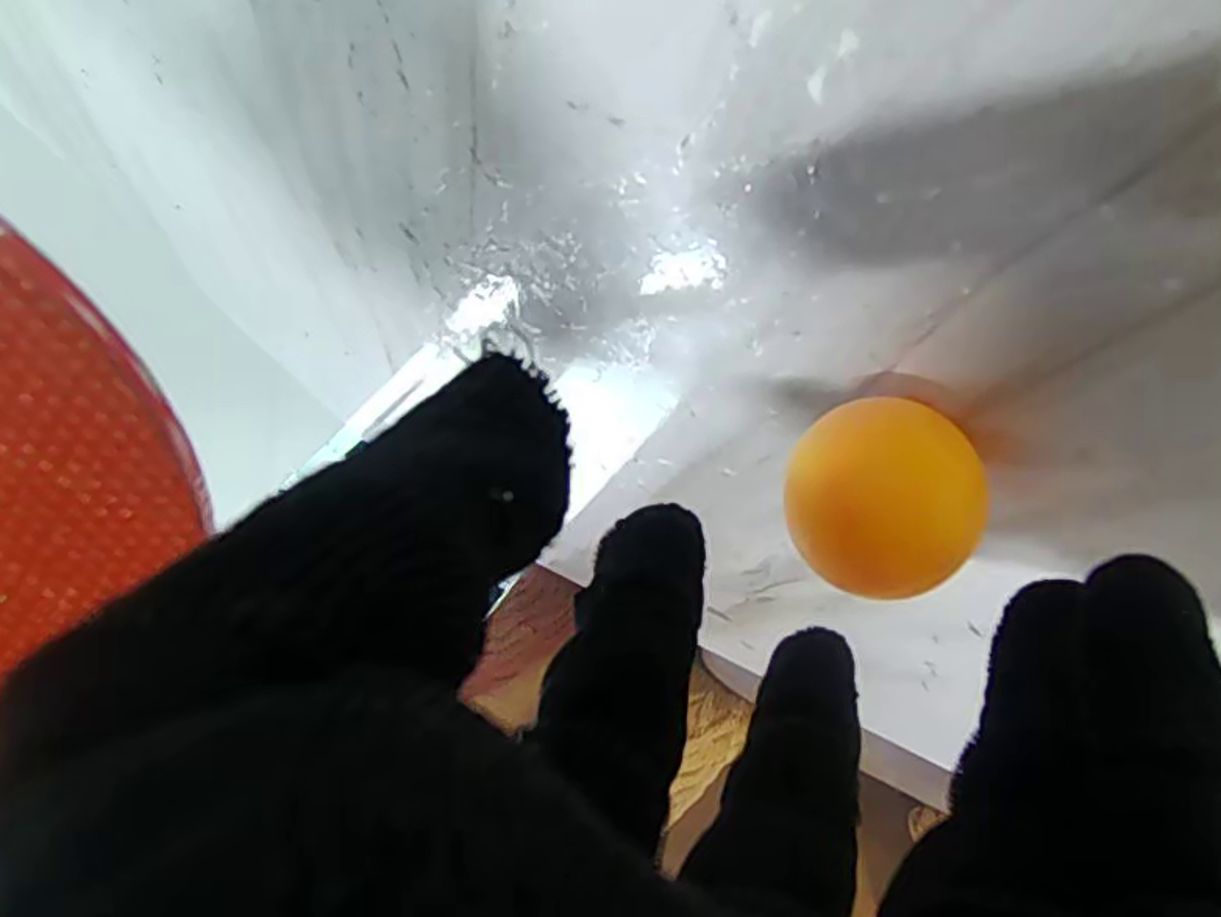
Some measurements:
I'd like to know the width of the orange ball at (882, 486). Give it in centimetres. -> 3.8 cm
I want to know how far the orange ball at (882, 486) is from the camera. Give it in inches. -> 6.1 in
